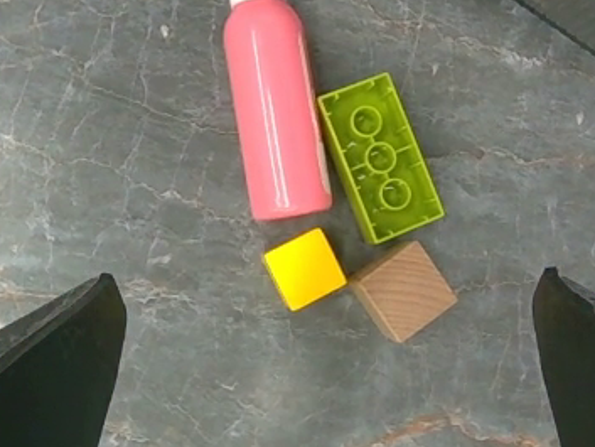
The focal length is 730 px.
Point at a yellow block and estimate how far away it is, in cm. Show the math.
Location: (305, 269)
Opposite edges: (290, 239), (320, 300)
Apparent size = sqrt((320 - 290)^2 + (300 - 239)^2) = 68 px
Physical size: about 2.7 cm
Distance from the camera = focal length * physical size / apparent size = 730 * 2.7 / 68 = 29.0 cm
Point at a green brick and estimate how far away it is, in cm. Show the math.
Location: (381, 157)
Opposite edges: (339, 174), (417, 143)
Apparent size = sqrt((417 - 339)^2 + (174 - 143)^2) = 84 px
Physical size: about 3.6 cm
Distance from the camera = focal length * physical size / apparent size = 730 * 3.6 / 84 = 31.3 cm
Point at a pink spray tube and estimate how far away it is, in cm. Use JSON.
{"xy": [273, 107], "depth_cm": 28.4}
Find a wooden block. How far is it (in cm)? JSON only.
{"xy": [400, 290], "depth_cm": 28.9}
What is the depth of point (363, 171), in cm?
30.3
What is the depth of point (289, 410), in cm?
30.8
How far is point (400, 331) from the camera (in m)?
0.29
